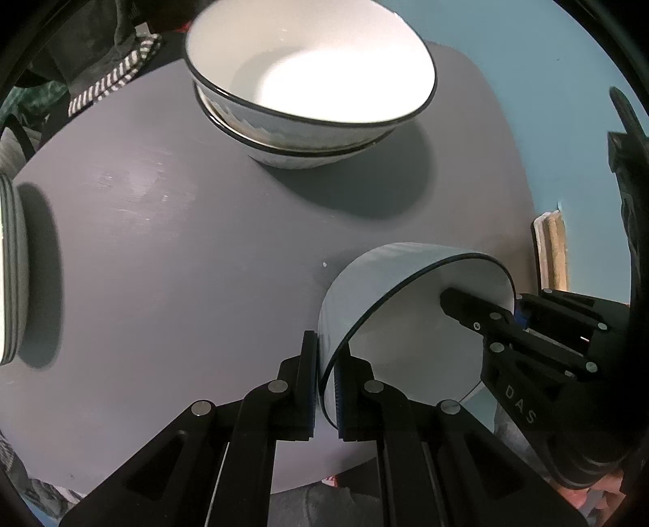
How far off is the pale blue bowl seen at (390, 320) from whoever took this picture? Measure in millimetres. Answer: Around 144 millimetres
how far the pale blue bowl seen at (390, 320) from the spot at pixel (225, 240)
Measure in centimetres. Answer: Around 10.8 centimetres
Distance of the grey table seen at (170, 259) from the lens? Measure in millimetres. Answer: Around 127 millimetres
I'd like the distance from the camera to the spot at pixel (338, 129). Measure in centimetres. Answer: Around 6.7 centimetres
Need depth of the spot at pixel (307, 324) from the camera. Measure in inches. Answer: Around 5.9 inches
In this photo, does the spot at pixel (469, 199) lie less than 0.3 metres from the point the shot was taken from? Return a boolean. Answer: True
